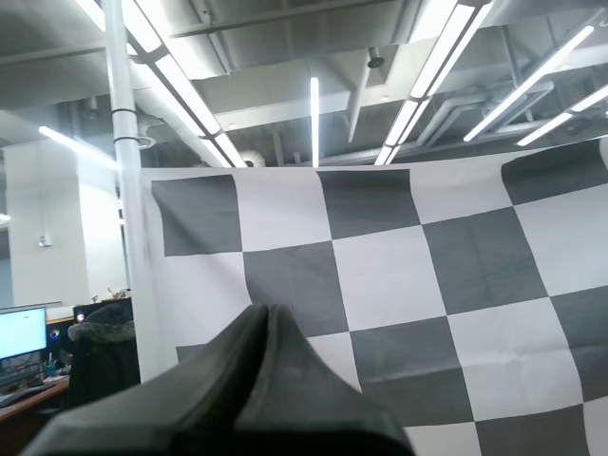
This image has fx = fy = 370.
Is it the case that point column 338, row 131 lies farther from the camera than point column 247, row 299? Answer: Yes
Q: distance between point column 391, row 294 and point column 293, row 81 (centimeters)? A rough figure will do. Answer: Around 390 centimeters
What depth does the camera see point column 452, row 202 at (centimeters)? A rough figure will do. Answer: Around 64 centimeters
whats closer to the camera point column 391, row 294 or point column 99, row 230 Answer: Point column 391, row 294
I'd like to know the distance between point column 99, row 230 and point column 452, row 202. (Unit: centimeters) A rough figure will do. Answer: Around 441 centimeters
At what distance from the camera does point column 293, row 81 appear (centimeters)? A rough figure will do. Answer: Around 409 centimeters
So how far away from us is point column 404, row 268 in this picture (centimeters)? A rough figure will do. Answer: Around 62 centimeters
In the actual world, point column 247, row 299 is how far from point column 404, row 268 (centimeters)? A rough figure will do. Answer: Around 27 centimeters
